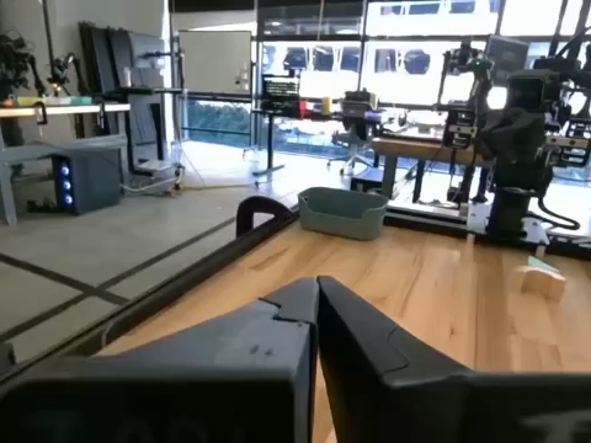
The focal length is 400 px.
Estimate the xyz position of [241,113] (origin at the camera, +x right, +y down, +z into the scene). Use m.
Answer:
(-0.660, -1.312, 4.855)

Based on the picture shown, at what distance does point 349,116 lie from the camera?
4.375 meters

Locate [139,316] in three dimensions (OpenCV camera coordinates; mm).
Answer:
(-167, 102, 418)

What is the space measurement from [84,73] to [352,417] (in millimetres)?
4723

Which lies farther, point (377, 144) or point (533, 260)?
point (377, 144)

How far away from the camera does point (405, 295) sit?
1.680ft

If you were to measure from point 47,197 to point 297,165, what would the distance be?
276.5 centimetres

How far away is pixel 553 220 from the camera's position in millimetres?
750

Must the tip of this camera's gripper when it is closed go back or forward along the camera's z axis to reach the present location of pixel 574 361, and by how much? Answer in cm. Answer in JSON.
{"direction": "forward", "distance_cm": 29.3}

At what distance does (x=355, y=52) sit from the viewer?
430.7 centimetres

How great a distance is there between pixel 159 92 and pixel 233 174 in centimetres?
122.1

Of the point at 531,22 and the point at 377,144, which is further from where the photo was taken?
the point at 531,22

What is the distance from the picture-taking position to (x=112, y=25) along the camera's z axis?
13.526ft

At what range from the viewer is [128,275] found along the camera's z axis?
7.685 ft

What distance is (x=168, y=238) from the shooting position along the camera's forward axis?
2942mm

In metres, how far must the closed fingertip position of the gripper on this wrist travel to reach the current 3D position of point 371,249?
0.554

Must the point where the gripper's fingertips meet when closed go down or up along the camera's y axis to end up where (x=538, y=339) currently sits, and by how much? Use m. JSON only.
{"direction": "down", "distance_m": 0.106}

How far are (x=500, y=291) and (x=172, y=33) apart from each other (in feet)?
16.304

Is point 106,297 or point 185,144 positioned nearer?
point 106,297

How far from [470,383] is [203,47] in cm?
506.4

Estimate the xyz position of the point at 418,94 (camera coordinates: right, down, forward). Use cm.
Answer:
(126.3, -132.0, 420.2)

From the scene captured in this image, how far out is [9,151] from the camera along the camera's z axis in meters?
2.943

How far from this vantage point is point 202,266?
52.3 centimetres

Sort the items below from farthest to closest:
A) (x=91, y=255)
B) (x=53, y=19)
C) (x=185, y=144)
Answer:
(x=185, y=144) > (x=53, y=19) > (x=91, y=255)

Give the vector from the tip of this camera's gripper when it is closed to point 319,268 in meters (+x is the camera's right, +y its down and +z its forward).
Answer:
(0.028, 0.048, 0.463)

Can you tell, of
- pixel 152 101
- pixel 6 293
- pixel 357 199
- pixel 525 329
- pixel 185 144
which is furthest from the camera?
pixel 185 144

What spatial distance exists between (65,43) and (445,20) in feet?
12.304
